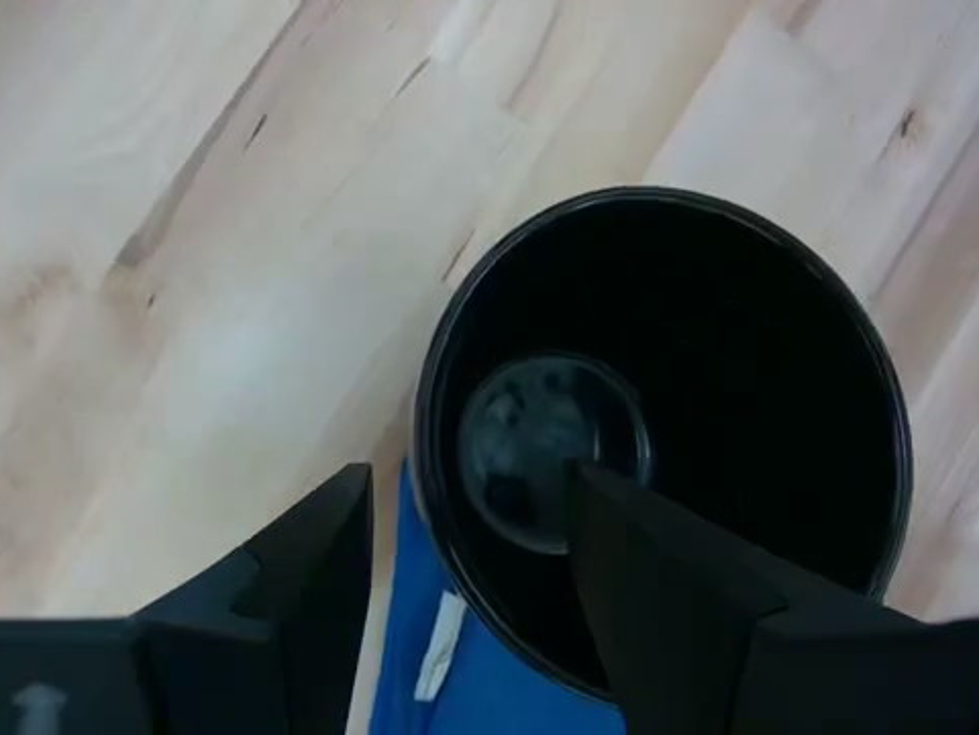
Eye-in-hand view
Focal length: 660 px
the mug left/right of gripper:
Right
